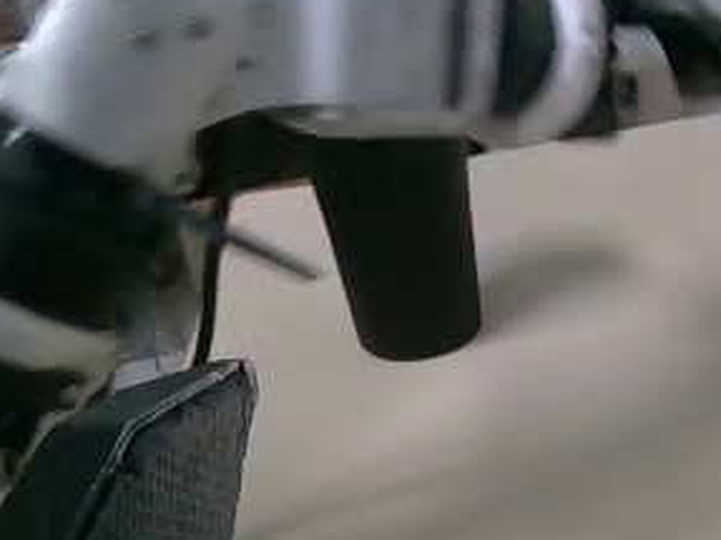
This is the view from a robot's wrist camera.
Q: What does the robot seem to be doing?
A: Handling a cup-like object
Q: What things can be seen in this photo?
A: A dark, tapered cup-like object, white and black robot parts, a dark textured gripper finger, a cable and a pale surface are in view.
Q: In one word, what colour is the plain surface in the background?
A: Beige
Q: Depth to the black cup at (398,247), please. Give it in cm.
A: 44.9
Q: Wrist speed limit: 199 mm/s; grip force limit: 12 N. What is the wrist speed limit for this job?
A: The wrist speed limit is 199 mm/s.
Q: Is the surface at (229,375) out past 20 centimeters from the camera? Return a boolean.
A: False
